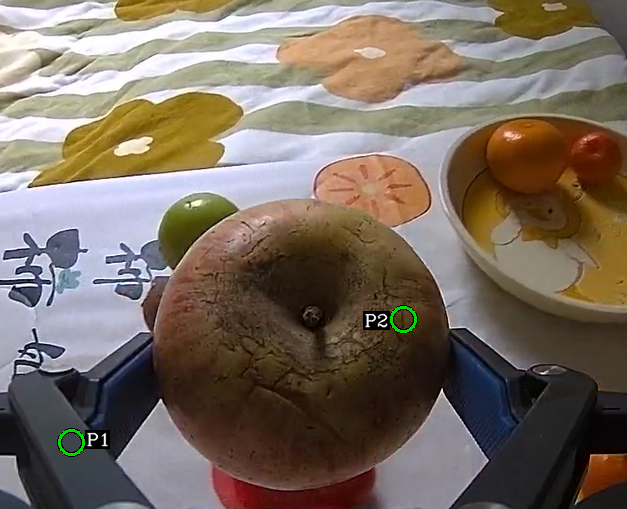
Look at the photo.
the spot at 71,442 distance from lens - 8 cm
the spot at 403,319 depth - 13 cm
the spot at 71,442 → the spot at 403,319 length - 7 cm
